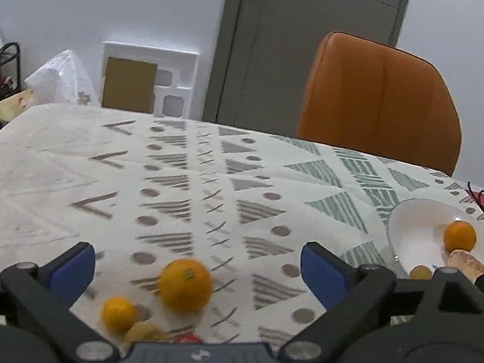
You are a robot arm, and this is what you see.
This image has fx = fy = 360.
Prompt: How broad is the orange seen at <185, 280> (inches)? Number only.
Response: 1.4

Prompt: Work out how far the orange seen at <185, 280> is from the camera's viewpoint. Measure in inches. Number only.
Response: 9.0

Prompt: Let me check the distance from the orange seen at <185, 280> to the white plate seen at <417, 226>. Measure in inches. Number only.
Response: 11.1

Prompt: What distance is the white plate from the camera at (inches)? Number only.
Response: 13.6

